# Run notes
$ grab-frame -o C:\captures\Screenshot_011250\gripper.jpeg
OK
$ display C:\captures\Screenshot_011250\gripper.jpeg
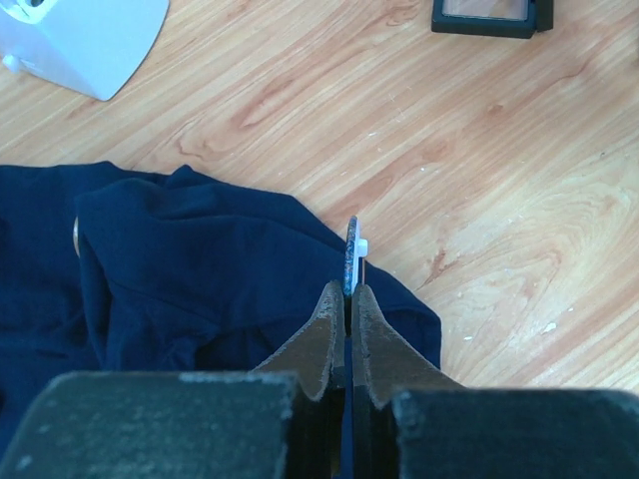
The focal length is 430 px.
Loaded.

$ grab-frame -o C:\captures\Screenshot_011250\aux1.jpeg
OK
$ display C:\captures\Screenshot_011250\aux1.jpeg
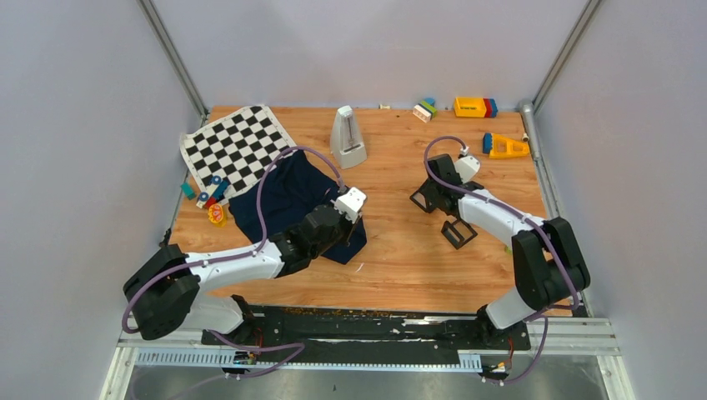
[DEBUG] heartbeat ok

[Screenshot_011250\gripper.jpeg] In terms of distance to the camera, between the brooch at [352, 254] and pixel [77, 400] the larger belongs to the brooch at [352, 254].
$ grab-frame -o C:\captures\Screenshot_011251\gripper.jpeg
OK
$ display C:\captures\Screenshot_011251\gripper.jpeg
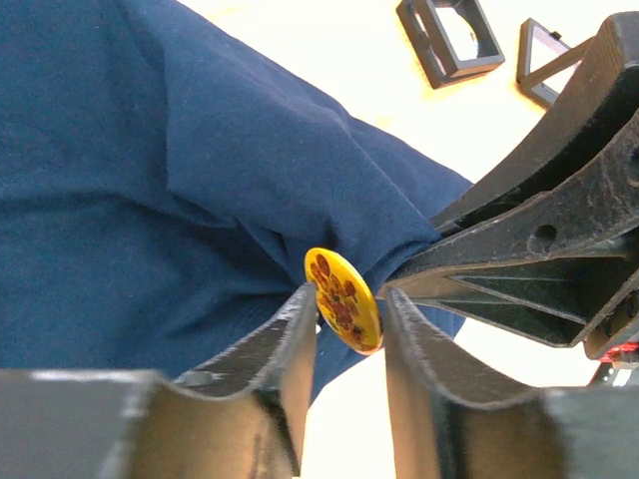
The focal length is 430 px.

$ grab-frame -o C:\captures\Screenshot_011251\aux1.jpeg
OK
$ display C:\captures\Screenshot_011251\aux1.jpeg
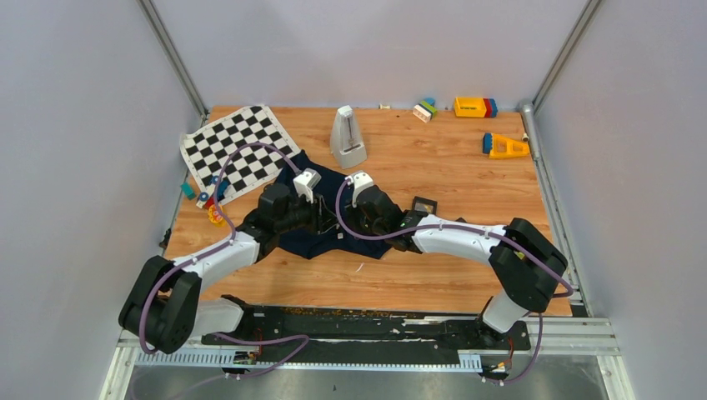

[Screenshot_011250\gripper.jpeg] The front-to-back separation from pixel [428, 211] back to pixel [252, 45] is 2.0 inches.
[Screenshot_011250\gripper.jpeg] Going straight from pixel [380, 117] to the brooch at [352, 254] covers 6.5 inches.
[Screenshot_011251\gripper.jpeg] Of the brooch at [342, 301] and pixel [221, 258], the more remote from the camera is pixel [221, 258].
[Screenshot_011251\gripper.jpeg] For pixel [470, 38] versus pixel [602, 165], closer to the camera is pixel [602, 165].
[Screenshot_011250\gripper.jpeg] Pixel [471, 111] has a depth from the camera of 10.8 inches.
